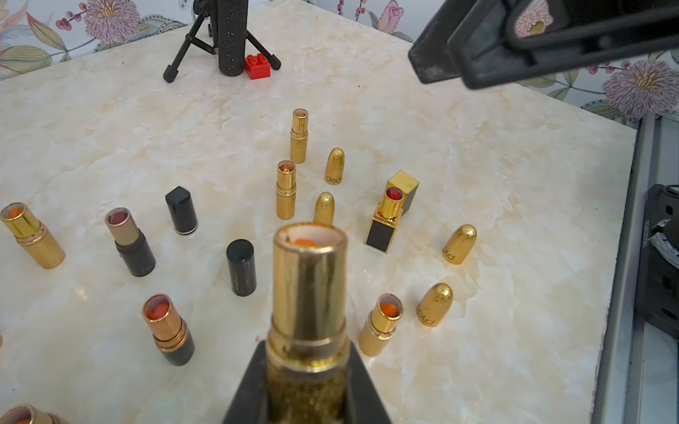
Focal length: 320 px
### Find the depth of the spot at (615, 352).
A) 78cm B) 128cm C) 28cm D) 47cm
C) 28cm

### So how far away from us is the spot at (467, 270) in this picture?
A) 48cm B) 31cm
B) 31cm

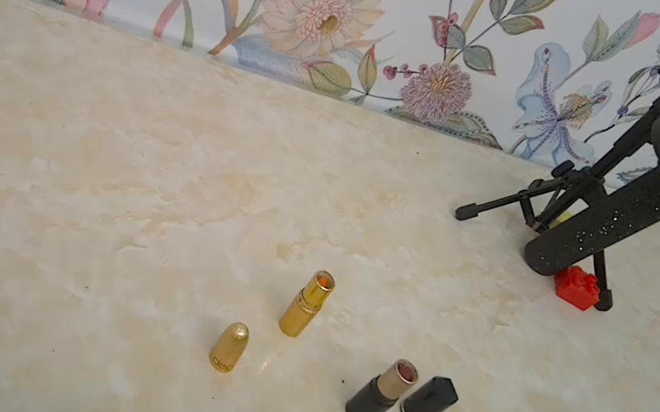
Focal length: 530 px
### Find the depth of the spot at (274, 373).
A) 38cm B) 14cm C) 23cm
A) 38cm

### So how far away from us is the spot at (214, 129) in this picture?
A) 53cm B) 229cm C) 110cm
A) 53cm

